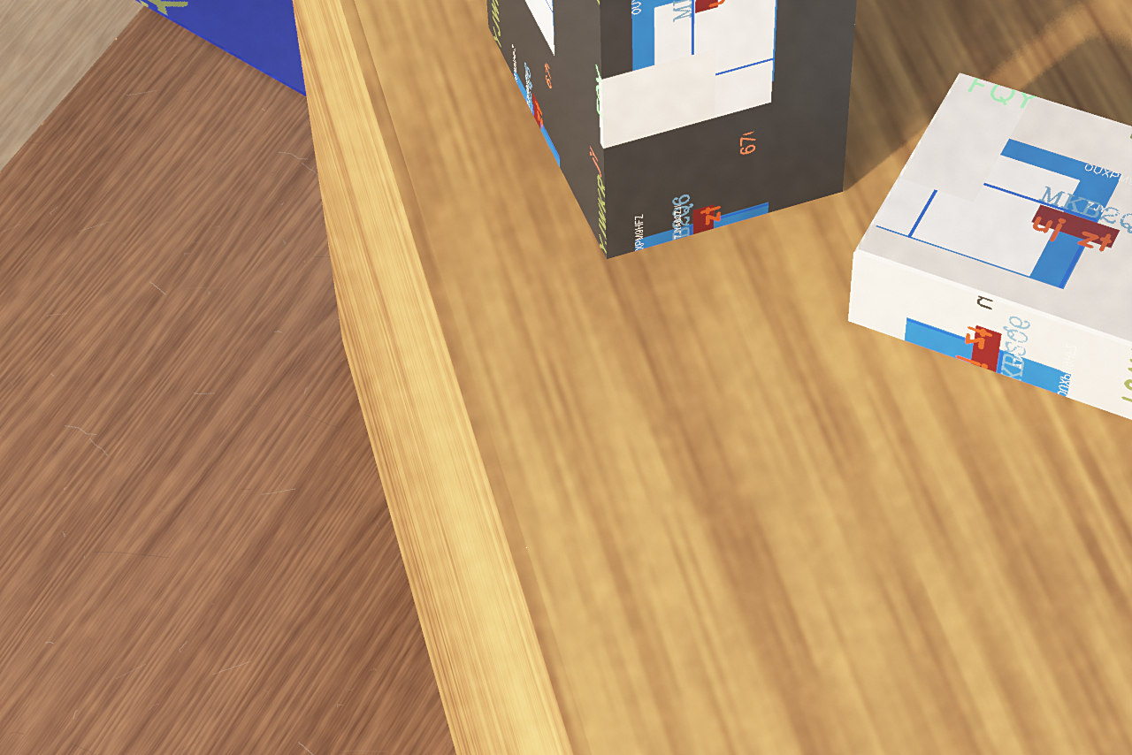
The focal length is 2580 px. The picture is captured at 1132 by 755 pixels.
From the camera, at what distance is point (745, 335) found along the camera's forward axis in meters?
0.652

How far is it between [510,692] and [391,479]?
0.283 meters

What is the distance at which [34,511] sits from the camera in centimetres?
101.5

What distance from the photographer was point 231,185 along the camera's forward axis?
112.8cm

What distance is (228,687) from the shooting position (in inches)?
37.77

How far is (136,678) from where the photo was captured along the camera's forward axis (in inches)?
37.92

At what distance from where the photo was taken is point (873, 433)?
2.069 ft

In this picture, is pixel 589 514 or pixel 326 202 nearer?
pixel 589 514

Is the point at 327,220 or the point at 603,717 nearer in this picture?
the point at 603,717

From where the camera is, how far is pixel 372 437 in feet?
3.322

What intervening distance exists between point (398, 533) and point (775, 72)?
390mm

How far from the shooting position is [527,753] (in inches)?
26.64

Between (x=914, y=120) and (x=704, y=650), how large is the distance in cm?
18.2

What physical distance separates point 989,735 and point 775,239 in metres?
0.157

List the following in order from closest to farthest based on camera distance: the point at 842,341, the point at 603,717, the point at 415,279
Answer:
the point at 603,717 < the point at 842,341 < the point at 415,279

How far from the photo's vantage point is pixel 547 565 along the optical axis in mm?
608

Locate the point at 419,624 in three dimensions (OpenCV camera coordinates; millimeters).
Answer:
(-55, 93, 975)

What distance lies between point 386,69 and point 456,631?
0.193 m

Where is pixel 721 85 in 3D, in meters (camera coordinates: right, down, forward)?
(0.038, -0.072, 0.637)

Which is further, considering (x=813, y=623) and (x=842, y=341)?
(x=842, y=341)

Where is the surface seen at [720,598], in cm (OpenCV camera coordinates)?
(3.6, 5.2, 60.0)

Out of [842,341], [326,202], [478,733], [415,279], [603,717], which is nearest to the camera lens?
[603,717]

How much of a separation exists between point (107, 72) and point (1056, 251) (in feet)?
2.120
